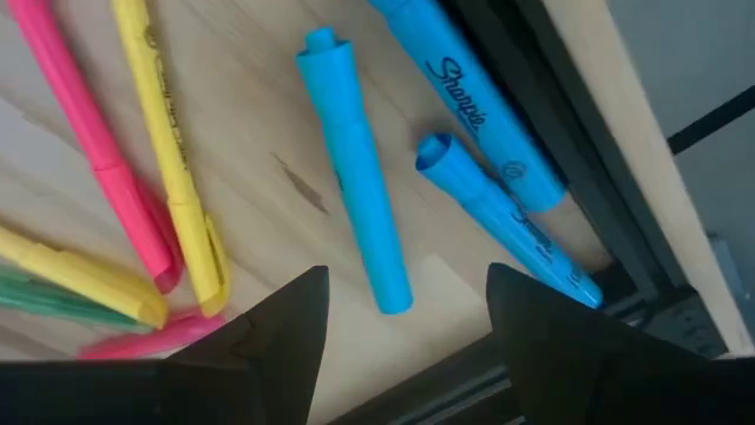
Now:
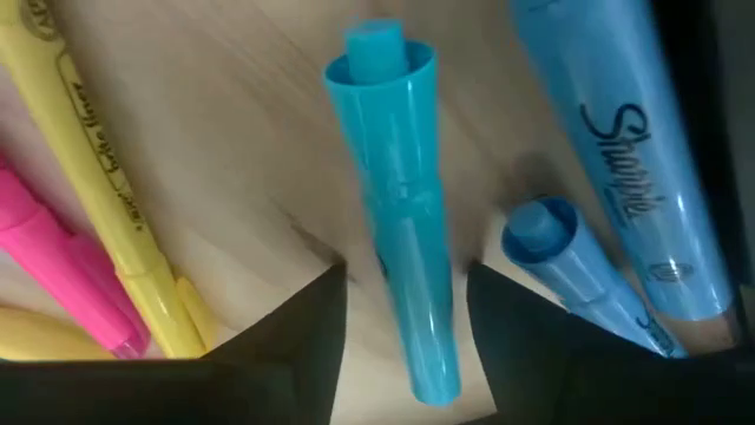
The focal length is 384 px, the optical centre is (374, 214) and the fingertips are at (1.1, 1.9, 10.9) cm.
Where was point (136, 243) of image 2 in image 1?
[182, 179]
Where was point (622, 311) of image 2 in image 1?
[500, 207]
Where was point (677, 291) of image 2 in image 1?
[525, 184]
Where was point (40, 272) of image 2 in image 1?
[120, 204]
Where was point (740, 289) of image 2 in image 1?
[570, 187]
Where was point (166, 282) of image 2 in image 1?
[199, 214]
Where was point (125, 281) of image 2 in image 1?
[173, 209]
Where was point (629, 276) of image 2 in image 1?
[498, 181]
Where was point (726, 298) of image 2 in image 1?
[559, 189]
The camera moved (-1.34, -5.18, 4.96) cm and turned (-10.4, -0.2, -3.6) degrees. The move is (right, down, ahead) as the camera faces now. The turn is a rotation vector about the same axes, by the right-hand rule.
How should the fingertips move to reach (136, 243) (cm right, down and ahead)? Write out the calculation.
Same point in image 1: (182, 179)
Lens distortion: small
Corrected for the turn = (182, 179) rotated by (10.4, 0.2, 3.6) degrees = (182, 94)
Parallax in y = 94 - 243 = -149 px
Pixels from centre = 94 - 214 = -120 px
Depth = (focal length × move down - pixels from centre × move ahead) / parallax = (384 × (-5.18) - (-120) × 4.96) / (-149) = (-1989.12 - (-595.2)) / (-149) = -1393.92 / (-149) = 9.4 cm
Right of the camera = (x - centre x) × depth / focal length = (136 - 374) × 9.4 / 384 = -5.8 cm
Down from the camera = (y - centre y) × depth / focal length = (243 - 214) × 9.4 / 384 = 0.7 cm
Offset = (right, down, depth) - fingertips = (-5.8, 0.7, 9.4) - (1.1, 1.9, 10.9) = (-6.9, -1.2, -1.5) cm
Between the fingers? no
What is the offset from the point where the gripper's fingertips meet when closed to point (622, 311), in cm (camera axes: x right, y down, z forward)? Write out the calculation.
Same point in image 1: (500, 207)
Lens distortion: small
Corrected for the turn = (500, 207) rotated by (10.4, 0.2, 3.6) degrees = (506, 144)
Parallax in y = 144 - 311 = -167 px
Pixels from centre = 144 - 214 = -70 px
Depth = (focal length × move down - pixels from centre × move ahead) / parallax = (384 × (-5.18) - (-70) × 4.96) / (-167) = (-1989.12 - (-347.2)) / (-167) = -1641.92 / (-167) = 9.8 cm
Right of the camera = (x - centre x) × depth / focal length = (622 - 374) × 9.8 / 384 = 6.3 cm
Down from the camera = (y - centre y) × depth / focal length = (311 - 214) × 9.8 / 384 = 2.5 cm
Offset = (right, down, depth) - fingertips = (6.3, 2.5, 9.8) - (1.1, 1.9, 10.9) = (5.2, 0.6, -1.1) cm
Between the fingers? no
